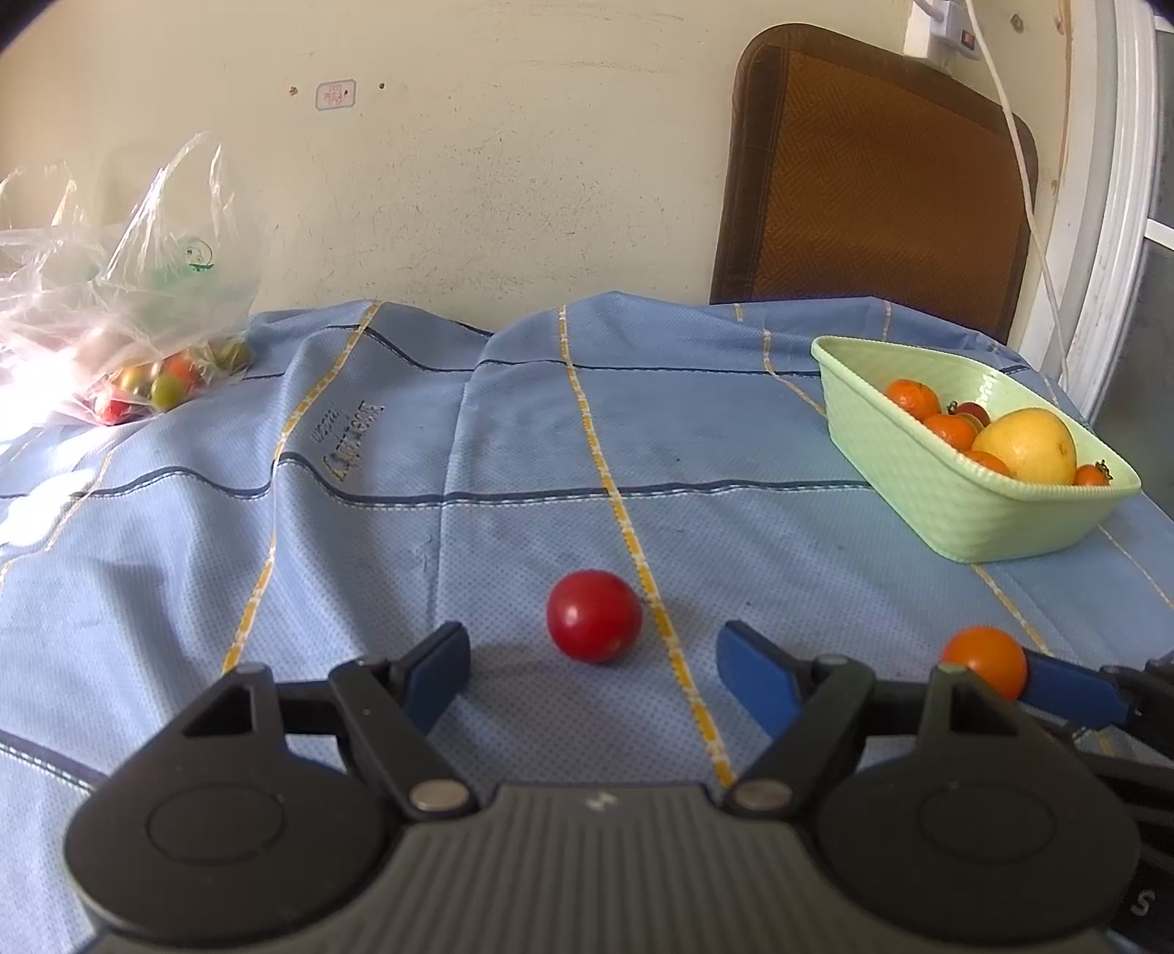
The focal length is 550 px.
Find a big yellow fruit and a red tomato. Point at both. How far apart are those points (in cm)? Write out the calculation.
Big yellow fruit: at (1033, 442), depth ~ 19.8 cm
Red tomato: at (593, 610), depth ~ 14.7 cm
Offset in the image plane ~ 21.5 cm
Depth offset = 19.8 - 14.7 = 5.1 cm
Distance = sqrt(offset in the image plane**2 + depth offset**2) = sqrt(21.5**2 + 5.1**2) = 22.1 cm
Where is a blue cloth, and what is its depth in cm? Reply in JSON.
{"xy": [434, 488], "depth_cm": 22.6}
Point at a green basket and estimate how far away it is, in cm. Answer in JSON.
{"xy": [972, 514], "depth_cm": 18.4}
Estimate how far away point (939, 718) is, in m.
0.07
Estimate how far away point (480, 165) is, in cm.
35.6
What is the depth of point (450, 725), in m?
0.14
